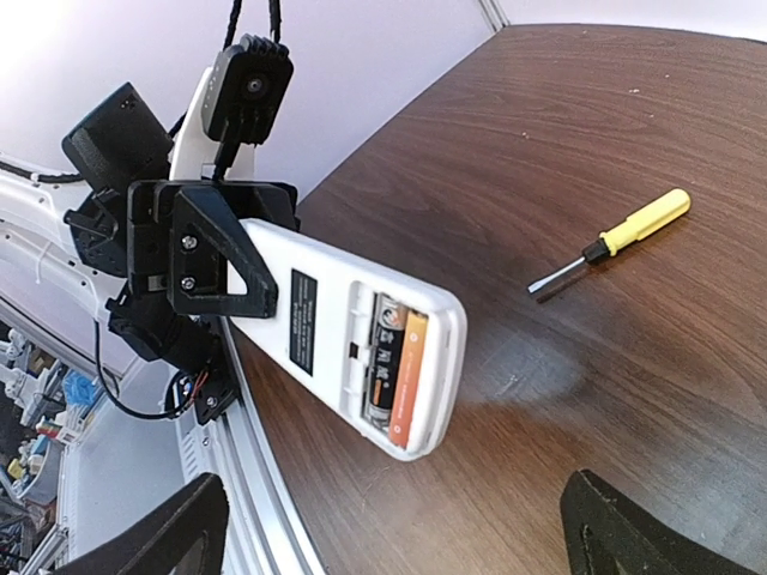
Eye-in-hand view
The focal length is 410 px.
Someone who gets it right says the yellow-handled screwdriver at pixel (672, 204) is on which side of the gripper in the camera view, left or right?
Right.

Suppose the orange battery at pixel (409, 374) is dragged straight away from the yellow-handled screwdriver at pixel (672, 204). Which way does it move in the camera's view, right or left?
Left.

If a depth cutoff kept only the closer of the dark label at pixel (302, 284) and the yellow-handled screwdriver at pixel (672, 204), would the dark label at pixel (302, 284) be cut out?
No.

